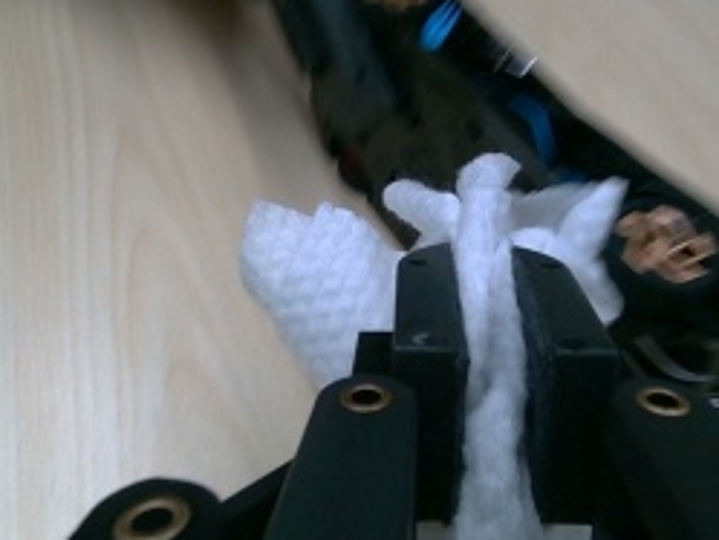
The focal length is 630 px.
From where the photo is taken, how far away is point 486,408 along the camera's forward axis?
8.1cm

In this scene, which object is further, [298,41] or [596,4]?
[596,4]

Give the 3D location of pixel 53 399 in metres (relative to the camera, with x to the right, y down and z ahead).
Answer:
(-0.067, 0.029, 0.145)

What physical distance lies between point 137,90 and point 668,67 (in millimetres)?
205

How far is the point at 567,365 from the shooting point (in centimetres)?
6.8

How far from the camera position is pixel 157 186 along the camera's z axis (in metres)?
0.184

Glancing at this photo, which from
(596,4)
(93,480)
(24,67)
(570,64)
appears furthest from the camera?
(596,4)

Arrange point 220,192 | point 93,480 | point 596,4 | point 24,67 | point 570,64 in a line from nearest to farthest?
point 93,480 < point 220,192 < point 24,67 < point 570,64 < point 596,4

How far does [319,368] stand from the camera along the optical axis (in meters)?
0.098

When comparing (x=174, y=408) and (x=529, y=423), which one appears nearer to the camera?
(x=529, y=423)

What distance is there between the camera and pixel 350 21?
153mm

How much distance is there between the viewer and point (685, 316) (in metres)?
0.088

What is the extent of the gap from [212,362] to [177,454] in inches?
0.90

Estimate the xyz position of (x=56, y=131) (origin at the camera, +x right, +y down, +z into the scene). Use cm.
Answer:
(-8.9, -4.1, 19.3)

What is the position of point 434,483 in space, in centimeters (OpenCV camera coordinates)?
(0.9, 2.5, 7.5)

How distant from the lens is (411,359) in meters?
0.071

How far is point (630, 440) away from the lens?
0.060 meters

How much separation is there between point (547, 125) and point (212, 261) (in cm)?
9.3

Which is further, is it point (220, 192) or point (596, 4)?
point (596, 4)

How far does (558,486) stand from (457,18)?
111 mm

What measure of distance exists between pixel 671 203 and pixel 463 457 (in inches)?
1.96

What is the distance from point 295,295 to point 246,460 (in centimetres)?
6.1

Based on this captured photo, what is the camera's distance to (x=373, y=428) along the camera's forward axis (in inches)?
2.48
